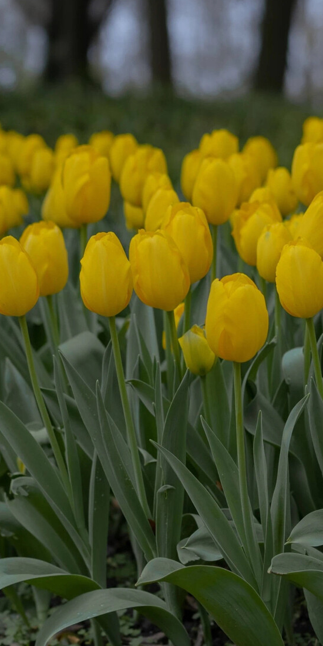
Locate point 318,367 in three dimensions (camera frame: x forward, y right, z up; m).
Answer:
(1.62, 0.29, -0.08)

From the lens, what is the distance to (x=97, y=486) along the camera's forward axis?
1.85 m

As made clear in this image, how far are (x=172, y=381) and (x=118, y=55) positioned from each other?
51.7 m

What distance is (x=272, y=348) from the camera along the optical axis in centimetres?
189

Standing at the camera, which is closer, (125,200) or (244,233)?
(244,233)

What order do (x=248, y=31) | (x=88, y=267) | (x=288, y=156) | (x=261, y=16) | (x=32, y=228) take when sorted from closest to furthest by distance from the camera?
(x=88, y=267)
(x=32, y=228)
(x=288, y=156)
(x=261, y=16)
(x=248, y=31)

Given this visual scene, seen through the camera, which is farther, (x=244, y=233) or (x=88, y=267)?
(x=244, y=233)

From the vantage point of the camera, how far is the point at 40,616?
2072 mm

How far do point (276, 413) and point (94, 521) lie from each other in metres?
0.44

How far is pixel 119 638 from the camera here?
1.90 meters

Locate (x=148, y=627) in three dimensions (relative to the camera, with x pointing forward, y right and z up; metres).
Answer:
(2.18, -0.03, -0.74)

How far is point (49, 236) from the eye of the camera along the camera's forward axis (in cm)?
176

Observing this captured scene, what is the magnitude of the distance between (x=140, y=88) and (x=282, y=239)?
796 cm

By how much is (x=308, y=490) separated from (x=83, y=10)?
11205 millimetres

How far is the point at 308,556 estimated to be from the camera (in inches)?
58.7

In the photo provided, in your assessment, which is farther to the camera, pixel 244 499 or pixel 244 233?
pixel 244 233

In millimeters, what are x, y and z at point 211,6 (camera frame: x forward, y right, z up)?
(56032, 3244, 20433)

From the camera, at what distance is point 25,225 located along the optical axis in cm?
312

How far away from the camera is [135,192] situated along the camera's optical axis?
237 cm

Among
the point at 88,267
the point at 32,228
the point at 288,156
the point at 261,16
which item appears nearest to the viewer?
the point at 88,267

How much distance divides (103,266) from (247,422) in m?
0.53

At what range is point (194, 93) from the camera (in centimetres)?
924

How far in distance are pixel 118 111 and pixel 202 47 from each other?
192 feet
